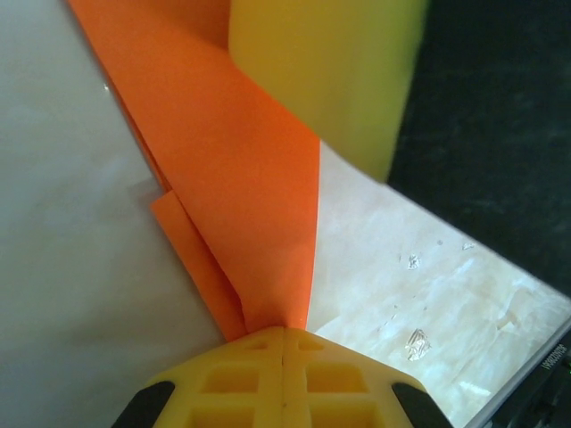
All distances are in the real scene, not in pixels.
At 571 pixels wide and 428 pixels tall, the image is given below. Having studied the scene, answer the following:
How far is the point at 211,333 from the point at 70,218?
0.135 feet

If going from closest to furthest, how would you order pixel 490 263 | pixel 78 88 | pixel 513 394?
1. pixel 78 88
2. pixel 490 263
3. pixel 513 394

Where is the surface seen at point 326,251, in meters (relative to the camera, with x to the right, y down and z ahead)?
(0.013, 0.009, 0.098)

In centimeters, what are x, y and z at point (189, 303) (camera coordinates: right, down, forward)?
(-2.0, 1.9, 7.7)

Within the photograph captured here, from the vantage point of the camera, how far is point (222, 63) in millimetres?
64

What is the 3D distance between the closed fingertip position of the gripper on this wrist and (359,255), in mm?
35

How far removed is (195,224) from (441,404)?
18.2 centimetres

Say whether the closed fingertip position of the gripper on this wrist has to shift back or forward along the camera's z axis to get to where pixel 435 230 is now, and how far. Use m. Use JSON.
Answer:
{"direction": "forward", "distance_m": 0.036}

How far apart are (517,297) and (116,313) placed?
0.748 feet

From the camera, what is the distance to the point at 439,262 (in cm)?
13.8

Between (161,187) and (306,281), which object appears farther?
(306,281)

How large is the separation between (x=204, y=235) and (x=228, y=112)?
0.025 m

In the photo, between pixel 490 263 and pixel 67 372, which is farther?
pixel 490 263

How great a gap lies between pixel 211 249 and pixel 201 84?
0.032 meters

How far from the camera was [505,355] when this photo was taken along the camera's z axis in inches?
9.10

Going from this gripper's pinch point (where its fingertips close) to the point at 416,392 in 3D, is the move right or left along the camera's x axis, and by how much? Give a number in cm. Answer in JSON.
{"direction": "right", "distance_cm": 2.3}

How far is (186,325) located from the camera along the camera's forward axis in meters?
0.078

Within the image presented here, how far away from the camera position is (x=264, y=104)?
0.071 m

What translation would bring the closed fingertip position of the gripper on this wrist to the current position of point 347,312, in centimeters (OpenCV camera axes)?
(2.1, -0.4, 1.7)

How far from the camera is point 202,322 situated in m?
0.080

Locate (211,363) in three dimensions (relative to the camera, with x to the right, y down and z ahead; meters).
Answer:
(-0.014, 0.029, 0.070)

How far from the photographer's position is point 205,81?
0.210 ft

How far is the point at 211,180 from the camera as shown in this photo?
69mm

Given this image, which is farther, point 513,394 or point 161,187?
point 513,394

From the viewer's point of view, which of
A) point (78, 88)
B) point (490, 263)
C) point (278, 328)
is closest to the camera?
point (78, 88)

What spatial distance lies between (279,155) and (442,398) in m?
0.175

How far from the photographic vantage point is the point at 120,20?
54 millimetres
